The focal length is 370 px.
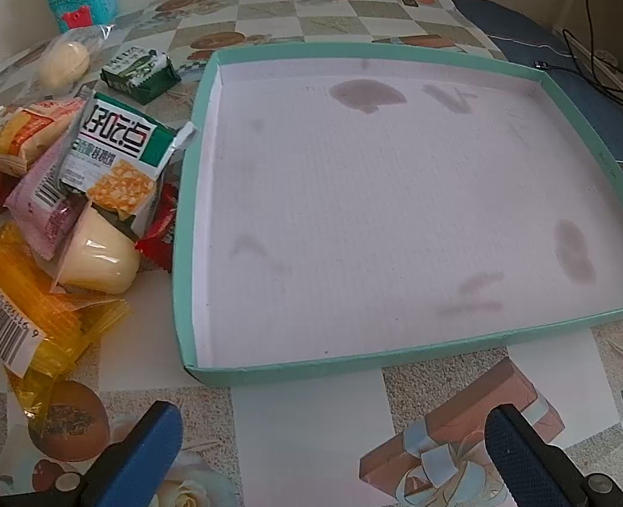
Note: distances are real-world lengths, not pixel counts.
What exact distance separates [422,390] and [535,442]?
0.260 ft

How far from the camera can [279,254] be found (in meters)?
0.180

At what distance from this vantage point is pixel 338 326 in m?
0.162

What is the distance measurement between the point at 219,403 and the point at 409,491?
8.9 centimetres

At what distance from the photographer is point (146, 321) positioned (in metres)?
0.162

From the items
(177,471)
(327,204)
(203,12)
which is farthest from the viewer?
(203,12)

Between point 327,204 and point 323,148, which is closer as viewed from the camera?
point 327,204

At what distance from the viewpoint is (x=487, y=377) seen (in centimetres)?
15.0

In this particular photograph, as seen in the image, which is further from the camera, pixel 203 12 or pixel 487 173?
pixel 203 12

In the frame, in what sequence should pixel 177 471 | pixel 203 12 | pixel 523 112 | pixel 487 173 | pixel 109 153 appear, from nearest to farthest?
1. pixel 177 471
2. pixel 109 153
3. pixel 487 173
4. pixel 523 112
5. pixel 203 12

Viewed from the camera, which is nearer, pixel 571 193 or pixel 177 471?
pixel 177 471

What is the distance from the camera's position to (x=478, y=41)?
0.336m

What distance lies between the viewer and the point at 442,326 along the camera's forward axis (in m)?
0.162

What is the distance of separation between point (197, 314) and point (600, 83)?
0.556 meters

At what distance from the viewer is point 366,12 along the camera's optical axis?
14.03 inches

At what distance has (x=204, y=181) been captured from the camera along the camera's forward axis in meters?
0.200

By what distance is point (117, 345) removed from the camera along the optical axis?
6.08 inches

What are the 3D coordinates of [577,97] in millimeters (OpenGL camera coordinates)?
(295, 190, -308)

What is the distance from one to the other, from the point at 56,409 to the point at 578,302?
289 mm

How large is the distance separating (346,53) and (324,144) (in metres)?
0.095

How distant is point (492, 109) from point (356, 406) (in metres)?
0.255

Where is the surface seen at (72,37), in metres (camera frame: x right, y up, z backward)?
(-0.239, 0.224, -0.259)

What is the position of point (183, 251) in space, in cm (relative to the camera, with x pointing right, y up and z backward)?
(-5.5, 0.2, -15.0)
